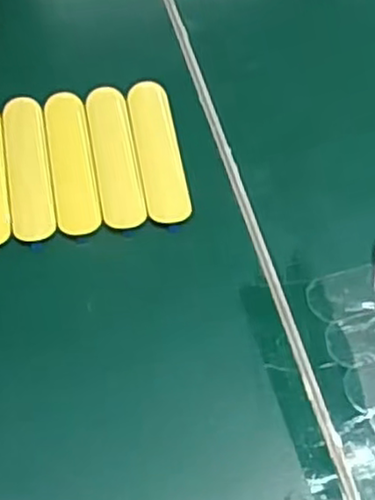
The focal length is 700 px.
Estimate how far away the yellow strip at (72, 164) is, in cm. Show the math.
Edge pixels: (59, 92), (81, 235)
Actual span ≈ 5.1 cm
Span in pixels = √((81 − 59)² + (235 − 92)²) = 145 px
Depth = focal length × actual span ÷ span in pixels = 700 × 5.1 ÷ 145 = 24.6 cm
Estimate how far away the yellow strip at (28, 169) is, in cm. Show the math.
Edge pixels: (19, 97), (36, 241)
Actual span ≈ 5.1 cm
Span in pixels = √((36 − 19)² + (241 − 97)²) = 145 px
Depth = focal length × actual span ÷ span in pixels = 700 × 5.1 ÷ 145 = 24.6 cm
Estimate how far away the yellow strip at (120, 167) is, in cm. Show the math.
Edge pixels: (101, 87), (128, 229)
Actual span ≈ 5.1 cm
Span in pixels = √((128 − 101)² + (229 − 87)²) = 145 px
Depth = focal length × actual span ÷ span in pixels = 700 × 5.1 ÷ 145 = 24.6 cm
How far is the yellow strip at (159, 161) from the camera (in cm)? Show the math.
Edge pixels: (141, 82), (172, 224)
Actual span ≈ 5.2 cm
Span in pixels = √((172 − 141)² + (224 − 82)²) = 145 px
Depth = focal length × actual span ÷ span in pixels = 700 × 5.2 ÷ 145 = 25.1 cm
